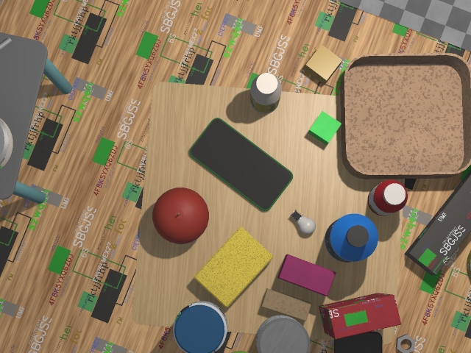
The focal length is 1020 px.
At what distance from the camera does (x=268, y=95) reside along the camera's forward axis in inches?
57.23

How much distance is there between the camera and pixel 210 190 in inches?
61.13

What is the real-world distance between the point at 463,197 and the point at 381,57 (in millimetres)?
239

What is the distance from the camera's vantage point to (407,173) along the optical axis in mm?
1492

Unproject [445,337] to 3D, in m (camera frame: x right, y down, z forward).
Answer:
(0.314, 0.240, 1.531)

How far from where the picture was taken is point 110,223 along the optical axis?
60.97 inches

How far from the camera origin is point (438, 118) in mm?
1560

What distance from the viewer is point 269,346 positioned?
142.0 centimetres

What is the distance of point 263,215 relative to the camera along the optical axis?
1549mm

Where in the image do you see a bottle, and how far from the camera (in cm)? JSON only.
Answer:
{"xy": [351, 238], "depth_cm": 140.0}

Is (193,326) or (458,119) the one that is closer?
(193,326)

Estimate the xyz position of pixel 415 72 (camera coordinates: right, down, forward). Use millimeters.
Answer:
(275, -159, 1567)

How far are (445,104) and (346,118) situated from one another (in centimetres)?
17.1

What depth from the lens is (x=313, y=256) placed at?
60.73 inches

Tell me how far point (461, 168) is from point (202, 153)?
15.19 inches

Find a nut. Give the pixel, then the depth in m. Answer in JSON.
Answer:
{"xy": [411, 346], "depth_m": 1.518}

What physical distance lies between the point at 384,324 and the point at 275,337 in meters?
0.156

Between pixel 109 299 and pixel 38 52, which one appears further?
pixel 109 299
